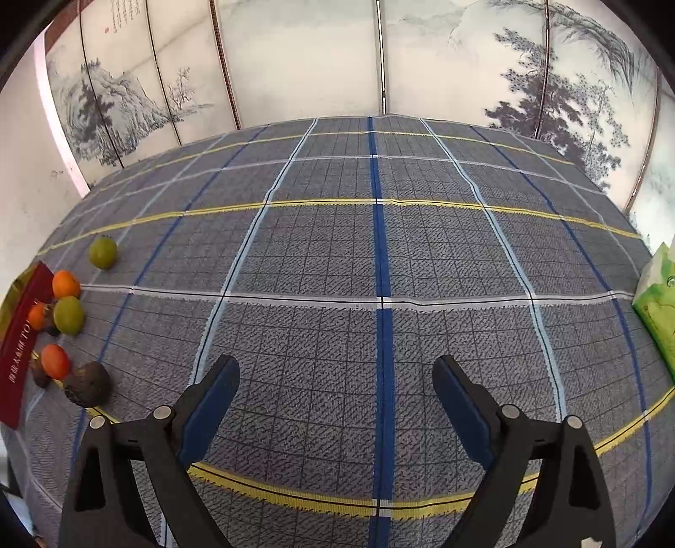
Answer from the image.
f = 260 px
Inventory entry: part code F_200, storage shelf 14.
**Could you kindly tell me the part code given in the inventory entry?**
F_200

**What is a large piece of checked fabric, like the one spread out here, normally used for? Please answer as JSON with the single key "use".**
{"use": "covering a surface such as a table or bed"}

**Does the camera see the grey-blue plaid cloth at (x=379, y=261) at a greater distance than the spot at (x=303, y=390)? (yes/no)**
Yes.

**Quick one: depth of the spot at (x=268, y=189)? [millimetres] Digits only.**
255

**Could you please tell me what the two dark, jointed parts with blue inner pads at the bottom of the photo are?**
They are the two fingers of a gripper.

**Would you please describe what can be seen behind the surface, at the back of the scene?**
There are pale panels painted with trees and mountains.

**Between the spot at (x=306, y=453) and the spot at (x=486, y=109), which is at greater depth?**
spot at (x=486, y=109)

